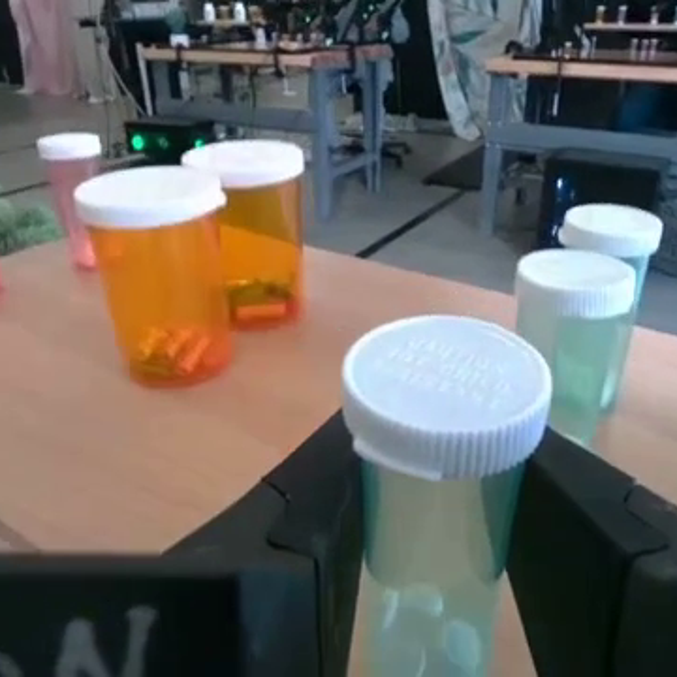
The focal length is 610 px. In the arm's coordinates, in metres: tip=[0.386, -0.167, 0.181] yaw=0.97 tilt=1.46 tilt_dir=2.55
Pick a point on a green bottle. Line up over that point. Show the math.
Green bottle: pixel (440, 469)
Spot straight below the gripper: (430, 604)
Offset right in the image: about -0.001 m
Offset up in the image: about -0.027 m (measured in the arm's xy plane; from this camera angle, the point appears above the landing spot)
Image right, in the arm's axes = (cos(yaw), sin(yaw)) = (cos(0.97), sin(0.97)) = (0.565, 0.825)
Image up, in the arm's axes = (-sin(yaw), cos(yaw)) = (-0.825, 0.565)
Move = offset right * image right + offset up * image up = -0.001 * (0.565, 0.825) + (-0.027) * (-0.825, 0.565) = (0.022, -0.016) m
Goal = tip + move = (0.386, -0.167) + (0.022, -0.016) = (0.408, -0.183) m
Distance to move = sqrt(0.022^2 + (-0.016)^2) = 0.027 m
Already lined up (within 0.02 m)? 0.027 >= 0.02, so no
